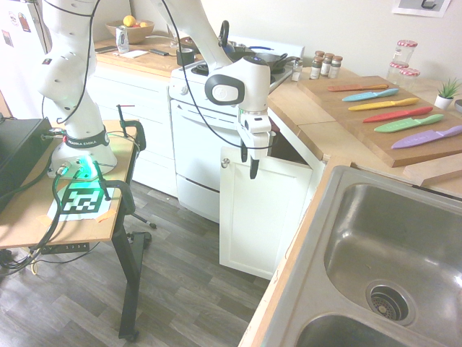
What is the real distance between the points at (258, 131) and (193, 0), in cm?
34.5
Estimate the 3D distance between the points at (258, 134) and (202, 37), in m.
0.308
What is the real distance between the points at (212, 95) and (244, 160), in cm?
28.7
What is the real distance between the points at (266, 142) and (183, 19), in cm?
36.7
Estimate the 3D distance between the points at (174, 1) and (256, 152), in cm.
41.1
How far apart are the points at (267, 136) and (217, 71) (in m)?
0.218
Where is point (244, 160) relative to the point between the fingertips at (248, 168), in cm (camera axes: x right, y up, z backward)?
-1.3, 2.8, -2.8
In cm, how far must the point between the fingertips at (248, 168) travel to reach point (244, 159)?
4.2
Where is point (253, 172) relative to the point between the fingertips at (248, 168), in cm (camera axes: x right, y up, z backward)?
1.0, -1.2, 5.1
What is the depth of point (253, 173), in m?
0.898
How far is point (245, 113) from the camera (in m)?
0.793
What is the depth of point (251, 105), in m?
0.777
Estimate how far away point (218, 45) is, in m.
0.804
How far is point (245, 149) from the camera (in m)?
0.946
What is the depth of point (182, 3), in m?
0.641
